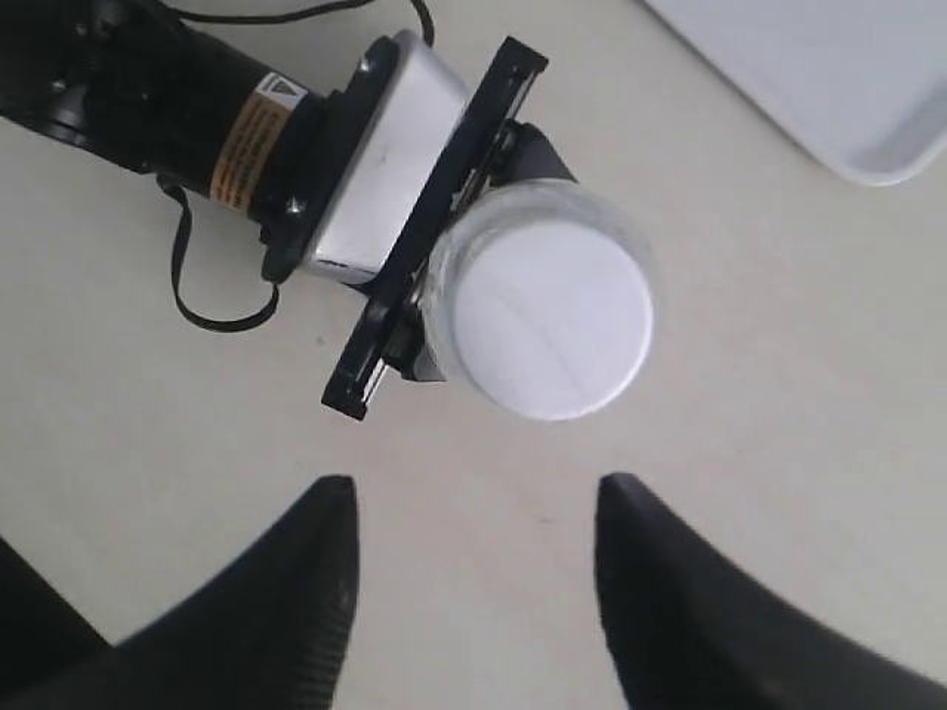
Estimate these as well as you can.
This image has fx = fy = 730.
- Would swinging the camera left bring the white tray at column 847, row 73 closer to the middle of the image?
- no
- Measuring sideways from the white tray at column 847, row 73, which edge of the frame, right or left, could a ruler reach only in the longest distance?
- left
